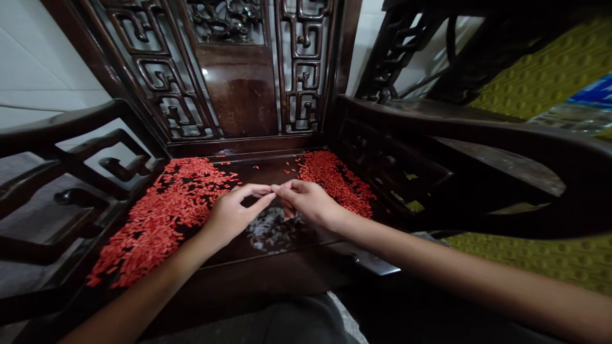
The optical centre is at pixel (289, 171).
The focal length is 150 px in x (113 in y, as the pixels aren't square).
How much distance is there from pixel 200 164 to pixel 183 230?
0.864 ft

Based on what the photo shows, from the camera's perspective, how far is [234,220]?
0.731ft

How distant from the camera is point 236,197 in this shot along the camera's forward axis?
23.3 centimetres

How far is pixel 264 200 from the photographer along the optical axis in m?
0.253

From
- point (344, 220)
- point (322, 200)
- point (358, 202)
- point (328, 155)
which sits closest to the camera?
point (344, 220)

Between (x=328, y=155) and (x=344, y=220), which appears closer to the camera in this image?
(x=344, y=220)

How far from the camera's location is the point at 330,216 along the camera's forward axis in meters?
0.196

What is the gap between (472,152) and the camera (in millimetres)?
232

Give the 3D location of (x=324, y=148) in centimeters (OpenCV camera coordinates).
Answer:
(13.3, -11.8, 57.0)

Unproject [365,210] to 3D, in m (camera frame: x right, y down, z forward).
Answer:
(0.172, 0.118, 0.338)

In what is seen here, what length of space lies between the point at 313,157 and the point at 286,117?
0.192 metres

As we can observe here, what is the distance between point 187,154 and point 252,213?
428mm

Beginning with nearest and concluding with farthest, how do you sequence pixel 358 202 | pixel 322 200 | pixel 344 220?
pixel 344 220 → pixel 322 200 → pixel 358 202

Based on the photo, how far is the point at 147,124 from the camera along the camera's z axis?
0.405 m

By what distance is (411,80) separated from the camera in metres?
0.542

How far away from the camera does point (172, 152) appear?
49.1cm

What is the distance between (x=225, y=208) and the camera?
22.3cm

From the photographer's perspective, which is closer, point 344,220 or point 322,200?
point 344,220

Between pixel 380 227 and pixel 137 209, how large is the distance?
0.458 meters

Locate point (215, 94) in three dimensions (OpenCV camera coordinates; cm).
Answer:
(-19.2, -26.6, 38.7)

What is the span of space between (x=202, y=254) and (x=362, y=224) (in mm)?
220

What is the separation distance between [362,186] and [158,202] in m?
0.497
